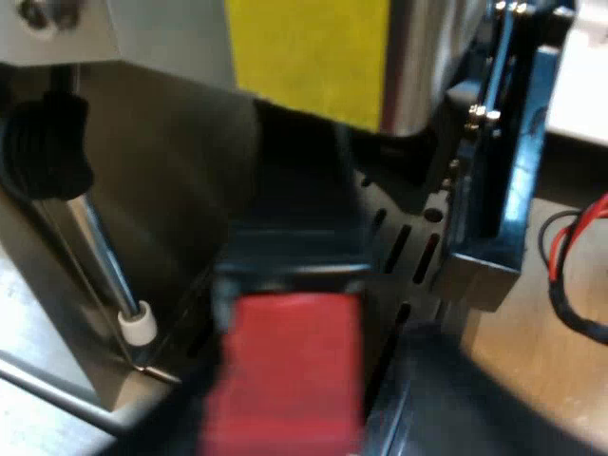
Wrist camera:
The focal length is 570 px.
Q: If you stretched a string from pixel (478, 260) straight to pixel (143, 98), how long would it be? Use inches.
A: 5.0in
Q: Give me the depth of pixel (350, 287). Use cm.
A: 9.4cm
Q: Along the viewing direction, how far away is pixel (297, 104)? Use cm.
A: 8.7cm
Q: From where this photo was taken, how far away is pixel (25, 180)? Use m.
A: 0.154m
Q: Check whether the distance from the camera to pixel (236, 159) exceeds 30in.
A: No
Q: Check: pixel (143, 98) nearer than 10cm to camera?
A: No
